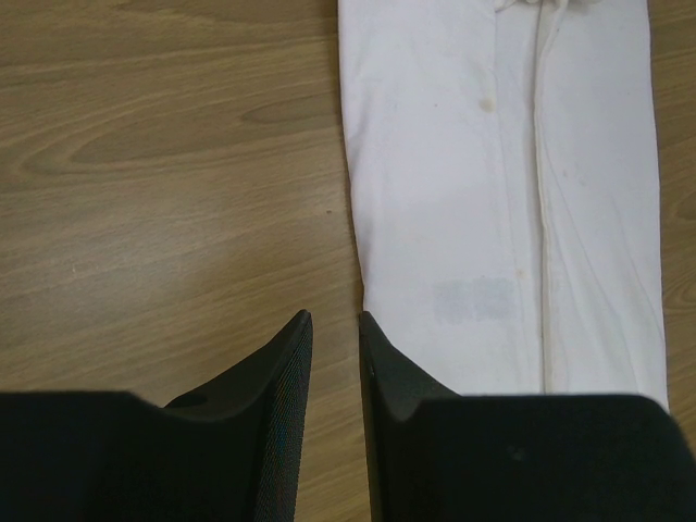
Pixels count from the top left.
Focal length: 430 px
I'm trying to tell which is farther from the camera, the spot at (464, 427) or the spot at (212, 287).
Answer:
The spot at (212, 287).
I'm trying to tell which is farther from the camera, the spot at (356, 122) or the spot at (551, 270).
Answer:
The spot at (551, 270).
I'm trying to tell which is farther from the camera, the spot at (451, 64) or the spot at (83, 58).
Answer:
The spot at (451, 64).
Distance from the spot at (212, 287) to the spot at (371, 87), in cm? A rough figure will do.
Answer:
16 cm.
